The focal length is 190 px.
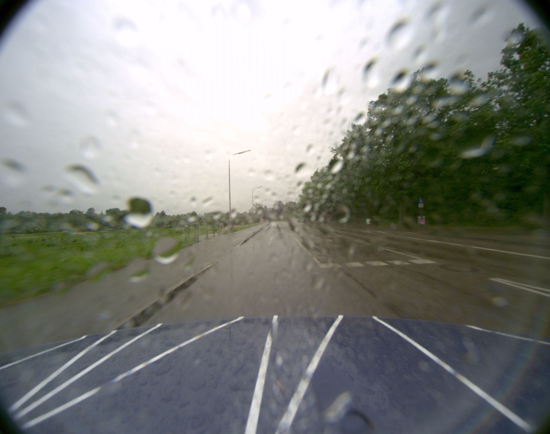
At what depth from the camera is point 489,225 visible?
17.6m

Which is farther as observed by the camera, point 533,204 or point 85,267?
point 533,204

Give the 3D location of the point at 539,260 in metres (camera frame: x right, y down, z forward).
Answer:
(8.65, 1.36, 6.35)

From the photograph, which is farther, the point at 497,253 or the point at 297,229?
the point at 297,229

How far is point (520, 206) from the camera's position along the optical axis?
16127 mm

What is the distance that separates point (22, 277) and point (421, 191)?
28193 mm

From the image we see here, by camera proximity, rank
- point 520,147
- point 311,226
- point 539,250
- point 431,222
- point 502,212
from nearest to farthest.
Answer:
point 539,250 → point 520,147 → point 502,212 → point 431,222 → point 311,226

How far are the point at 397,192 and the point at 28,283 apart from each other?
2869cm

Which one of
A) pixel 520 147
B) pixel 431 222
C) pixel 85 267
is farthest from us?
pixel 431 222

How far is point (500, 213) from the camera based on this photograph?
1722cm

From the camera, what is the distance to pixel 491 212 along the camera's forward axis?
17.5 metres

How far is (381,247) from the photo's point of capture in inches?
392

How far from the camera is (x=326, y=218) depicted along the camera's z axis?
54367mm

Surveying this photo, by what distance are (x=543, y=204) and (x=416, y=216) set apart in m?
11.6

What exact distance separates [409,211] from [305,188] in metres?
27.8

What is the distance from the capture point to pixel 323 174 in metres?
38.4

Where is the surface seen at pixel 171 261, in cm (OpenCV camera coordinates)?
(-404, 164, 744)

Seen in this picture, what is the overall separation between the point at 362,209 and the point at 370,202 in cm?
746

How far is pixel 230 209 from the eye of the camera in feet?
68.5

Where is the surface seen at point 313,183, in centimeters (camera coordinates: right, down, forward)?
(1084, -1045, 5627)

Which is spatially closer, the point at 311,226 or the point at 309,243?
the point at 309,243

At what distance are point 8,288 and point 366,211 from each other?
42.7 m

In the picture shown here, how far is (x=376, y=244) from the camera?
1087 cm
